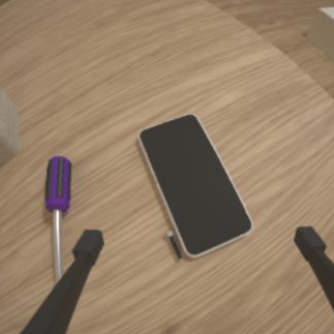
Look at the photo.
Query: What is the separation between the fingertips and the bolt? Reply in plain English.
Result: The bolt is 10.8 centimeters away.
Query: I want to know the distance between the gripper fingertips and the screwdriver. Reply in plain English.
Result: The screwdriver is 15.9 centimeters away.
